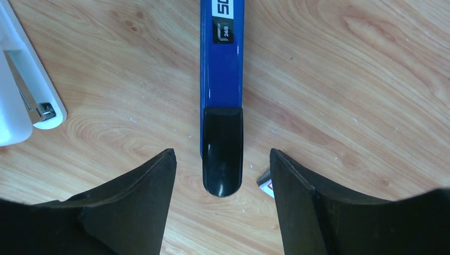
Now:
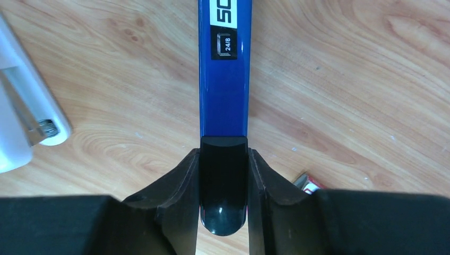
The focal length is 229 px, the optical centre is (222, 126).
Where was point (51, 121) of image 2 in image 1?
[48, 104]
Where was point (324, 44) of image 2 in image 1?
[296, 38]
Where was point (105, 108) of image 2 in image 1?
[102, 93]
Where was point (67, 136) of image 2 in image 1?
[62, 120]
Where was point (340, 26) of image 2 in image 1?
[308, 24]
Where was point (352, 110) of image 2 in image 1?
[321, 95]
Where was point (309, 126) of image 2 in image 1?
[286, 110]
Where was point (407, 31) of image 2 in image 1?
[359, 29]
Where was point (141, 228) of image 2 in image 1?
on the gripper
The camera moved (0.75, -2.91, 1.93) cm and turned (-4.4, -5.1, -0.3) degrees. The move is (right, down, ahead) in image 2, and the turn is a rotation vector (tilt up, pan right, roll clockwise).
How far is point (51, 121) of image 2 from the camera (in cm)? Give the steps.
In image 1: (48, 104)
Lens distortion: small
Without the rotation = (48, 104) rotated by (4.4, 5.1, 0.3) degrees = (77, 87)
Disparity in y = 87 - 121 = -34 px
Pixels from centre = 87 - 126 = -39 px
Depth = (focal length · move down - pixels from centre · move ahead) / disparity = (229 · (-2.91) - (-39) · 1.93) / (-34) = (-666.39 - (-75.27)) / (-34) = -591.12 / (-34) = 17.4 cm
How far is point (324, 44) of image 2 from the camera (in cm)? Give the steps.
In image 1: (296, 38)
Lens distortion: small
Without the rotation = (296, 38) rotated by (4.4, 5.1, 0.3) degrees = (323, 14)
Disparity in y = 14 - 44 = -30 px
Pixels from centre = 14 - 126 = -112 px
Depth = (focal length · move down - pixels from centre · move ahead) / disparity = (229 · (-2.91) - (-112) · 1.93) / (-30) = (-666.39 - (-216.16)) / (-30) = -450.23 / (-30) = 15.0 cm
